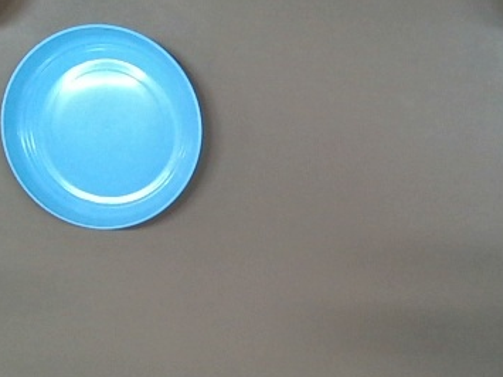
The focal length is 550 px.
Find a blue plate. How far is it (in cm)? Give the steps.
Location: (99, 109)
Opposite edges: (27, 54), (174, 200)
Span in the image = sqrt((174 - 27)^2 + (200 - 54)^2) = 207 px
True span: about 19.8 cm
Depth = focal length * true span / span in the image = 550 * 19.8 / 207 = 52.6 cm
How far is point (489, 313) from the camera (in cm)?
56.6
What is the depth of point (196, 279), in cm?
57.4
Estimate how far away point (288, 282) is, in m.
0.570
